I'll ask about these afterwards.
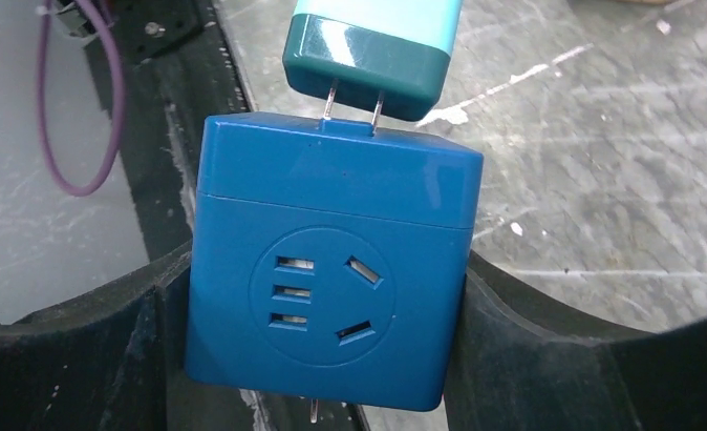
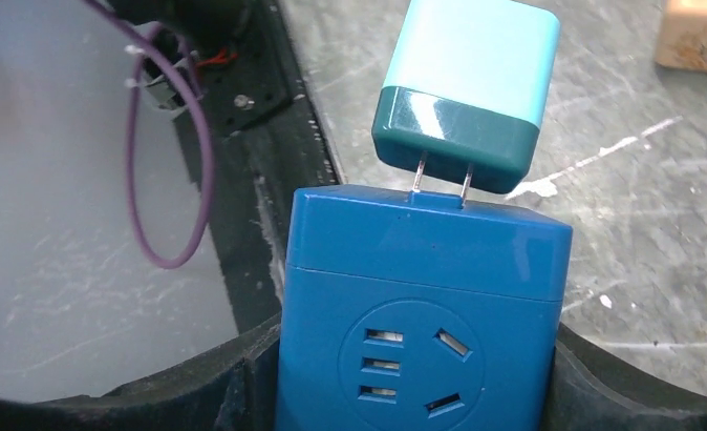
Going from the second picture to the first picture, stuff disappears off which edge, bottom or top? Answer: top
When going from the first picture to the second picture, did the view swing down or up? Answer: up
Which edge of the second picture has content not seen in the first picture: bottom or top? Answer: top
